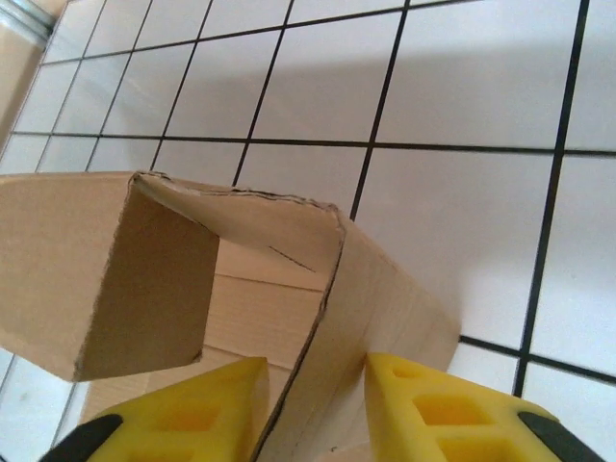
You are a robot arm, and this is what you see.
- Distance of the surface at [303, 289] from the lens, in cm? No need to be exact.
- about 23 centimetres
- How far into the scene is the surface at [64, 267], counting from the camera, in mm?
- about 89 millimetres
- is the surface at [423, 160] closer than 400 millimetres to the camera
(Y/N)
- Y
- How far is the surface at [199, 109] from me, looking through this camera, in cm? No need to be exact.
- about 32 centimetres
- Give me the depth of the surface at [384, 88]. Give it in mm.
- about 243 millimetres
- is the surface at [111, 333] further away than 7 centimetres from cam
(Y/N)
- Y
